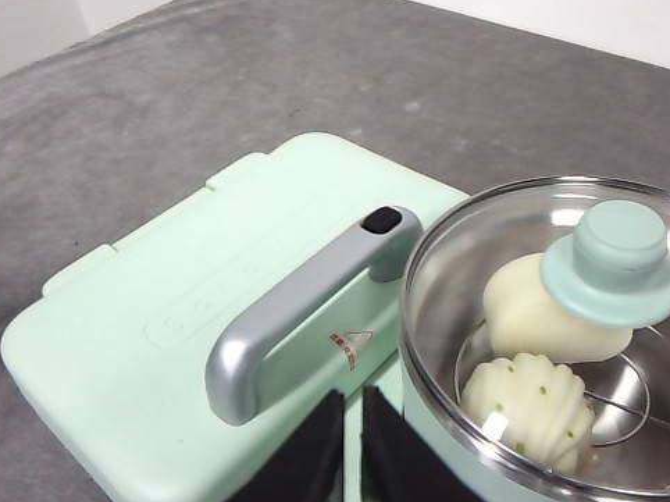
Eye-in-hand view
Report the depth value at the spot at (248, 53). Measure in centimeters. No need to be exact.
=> 74 cm
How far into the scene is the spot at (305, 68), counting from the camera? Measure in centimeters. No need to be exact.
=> 70 cm
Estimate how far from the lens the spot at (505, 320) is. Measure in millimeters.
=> 283 mm
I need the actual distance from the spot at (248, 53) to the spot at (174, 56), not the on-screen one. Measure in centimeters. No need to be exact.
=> 9 cm
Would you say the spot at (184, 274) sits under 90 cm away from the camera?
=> yes
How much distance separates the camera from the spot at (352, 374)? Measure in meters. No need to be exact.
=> 0.32 m
